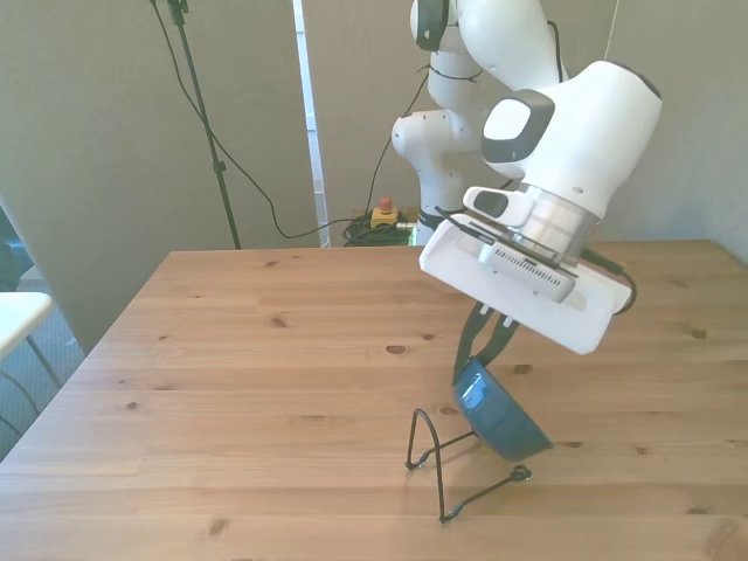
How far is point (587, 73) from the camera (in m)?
0.432
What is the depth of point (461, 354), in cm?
50.1
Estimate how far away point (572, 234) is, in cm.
43.1
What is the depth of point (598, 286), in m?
0.446
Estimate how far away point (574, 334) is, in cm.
45.7
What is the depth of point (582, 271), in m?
0.450
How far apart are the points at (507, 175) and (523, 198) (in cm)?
9.0
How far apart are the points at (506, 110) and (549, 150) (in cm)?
8.2
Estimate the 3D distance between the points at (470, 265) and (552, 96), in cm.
18.9
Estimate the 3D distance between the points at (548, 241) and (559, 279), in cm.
4.9
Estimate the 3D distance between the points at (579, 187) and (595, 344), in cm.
15.4
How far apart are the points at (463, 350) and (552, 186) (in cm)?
19.1
